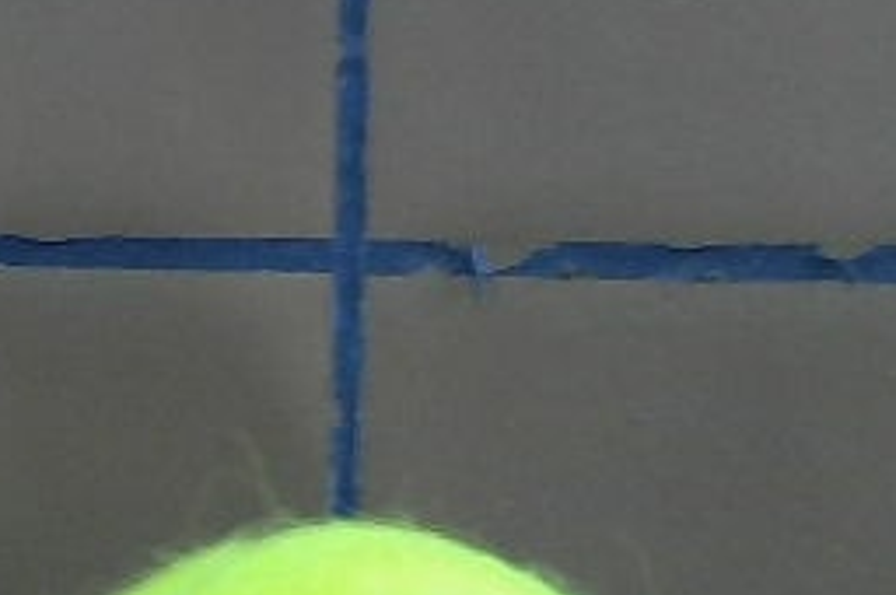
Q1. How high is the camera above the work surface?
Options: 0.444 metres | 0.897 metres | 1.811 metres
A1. 0.444 metres

